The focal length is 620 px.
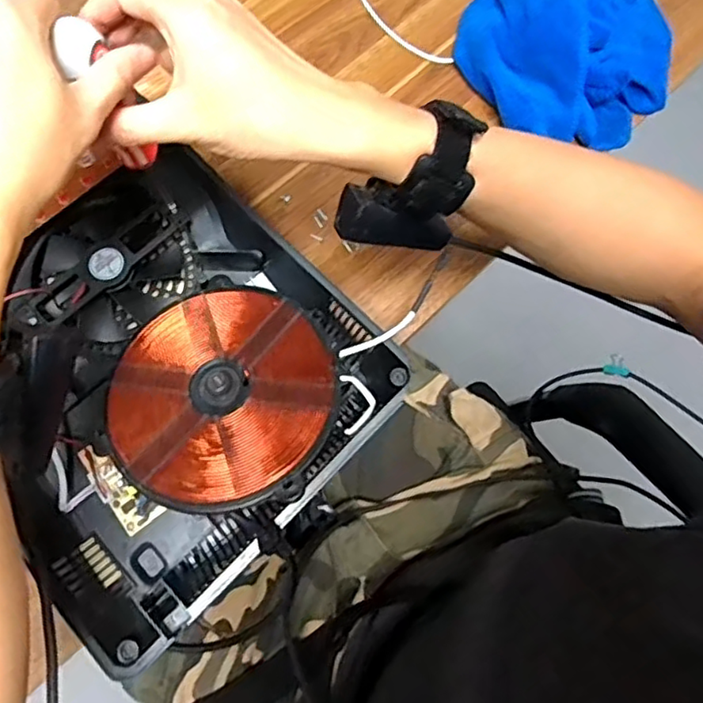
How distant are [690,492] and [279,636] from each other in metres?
0.39

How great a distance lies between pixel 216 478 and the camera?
0.39 metres

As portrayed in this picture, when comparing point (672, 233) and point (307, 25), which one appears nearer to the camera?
point (672, 233)

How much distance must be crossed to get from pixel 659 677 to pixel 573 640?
0.181 ft

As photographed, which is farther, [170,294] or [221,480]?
[170,294]

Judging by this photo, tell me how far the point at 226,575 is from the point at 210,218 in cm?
26.4

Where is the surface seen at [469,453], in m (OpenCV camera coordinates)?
(0.119, 0.101, 0.649)

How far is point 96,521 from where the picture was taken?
1.453 feet

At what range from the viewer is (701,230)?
13.52 inches

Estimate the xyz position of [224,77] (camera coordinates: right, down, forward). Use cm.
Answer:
(-6.4, -13.7, 29.2)

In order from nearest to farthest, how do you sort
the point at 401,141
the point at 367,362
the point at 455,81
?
the point at 401,141, the point at 367,362, the point at 455,81

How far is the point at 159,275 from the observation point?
0.48m

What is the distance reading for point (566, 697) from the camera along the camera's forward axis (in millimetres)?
297

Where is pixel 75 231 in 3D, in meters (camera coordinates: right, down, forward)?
(-0.218, -0.095, 0.470)

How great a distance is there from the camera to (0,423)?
0.24m

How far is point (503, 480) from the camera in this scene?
625 mm

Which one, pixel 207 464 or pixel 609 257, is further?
pixel 207 464

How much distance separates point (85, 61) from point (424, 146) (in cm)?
17.5

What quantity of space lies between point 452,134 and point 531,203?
0.06 metres

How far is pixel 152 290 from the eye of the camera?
476 mm

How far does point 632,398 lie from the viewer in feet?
1.95

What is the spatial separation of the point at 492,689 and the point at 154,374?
0.893 ft

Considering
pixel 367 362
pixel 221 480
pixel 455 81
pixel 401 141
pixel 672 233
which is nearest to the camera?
pixel 401 141
